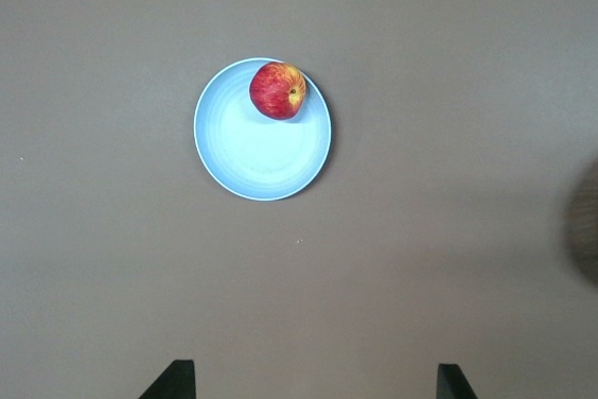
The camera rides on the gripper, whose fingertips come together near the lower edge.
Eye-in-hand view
The off-center distance of the apple from the gripper centerline is seven centimetres left.
Looking down the gripper's axis, the fingertips are behind the apple by thirty-nine centimetres.
In the gripper frame, the vertical correction needed to align with the apple is twenty-two centimetres up.
